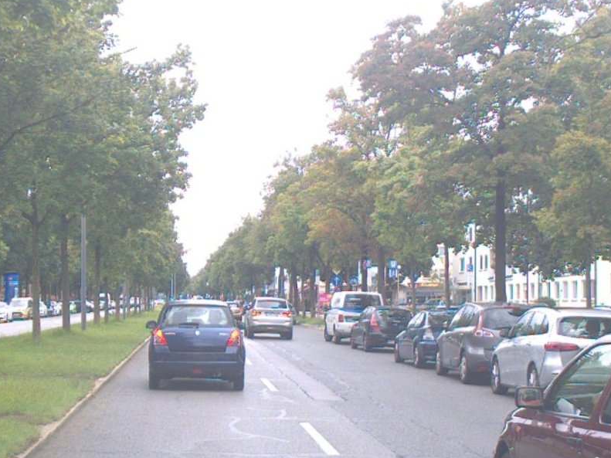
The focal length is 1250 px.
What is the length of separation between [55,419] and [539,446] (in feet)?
27.5

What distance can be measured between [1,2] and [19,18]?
26cm

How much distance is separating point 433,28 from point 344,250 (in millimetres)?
36345

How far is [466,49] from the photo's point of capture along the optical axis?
3339cm

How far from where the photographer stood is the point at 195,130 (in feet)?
129

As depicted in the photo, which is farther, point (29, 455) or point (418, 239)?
point (418, 239)

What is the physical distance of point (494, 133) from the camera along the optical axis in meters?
32.0

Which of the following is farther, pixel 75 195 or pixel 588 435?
pixel 75 195

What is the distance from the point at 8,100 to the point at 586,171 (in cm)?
1183

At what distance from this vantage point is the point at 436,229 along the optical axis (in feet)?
137

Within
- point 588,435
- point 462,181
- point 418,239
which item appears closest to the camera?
point 588,435

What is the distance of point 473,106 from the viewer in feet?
117

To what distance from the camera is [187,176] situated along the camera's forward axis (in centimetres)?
4081

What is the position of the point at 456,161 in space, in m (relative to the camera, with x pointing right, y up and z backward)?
(4.10, 1.76, -34.64)

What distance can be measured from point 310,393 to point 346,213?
40.9 metres

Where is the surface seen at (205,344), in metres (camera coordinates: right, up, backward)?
(-1.64, -1.82, -20.50)

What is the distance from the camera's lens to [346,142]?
63309 mm

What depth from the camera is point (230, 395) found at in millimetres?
20156

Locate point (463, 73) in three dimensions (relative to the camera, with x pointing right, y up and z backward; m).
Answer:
(3.93, 3.70, -31.94)

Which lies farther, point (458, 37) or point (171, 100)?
point (171, 100)

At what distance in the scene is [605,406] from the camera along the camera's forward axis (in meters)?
7.06

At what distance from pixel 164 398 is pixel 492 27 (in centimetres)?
1682

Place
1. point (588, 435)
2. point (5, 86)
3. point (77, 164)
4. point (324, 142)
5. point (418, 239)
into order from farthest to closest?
point (324, 142) > point (418, 239) > point (77, 164) > point (5, 86) > point (588, 435)
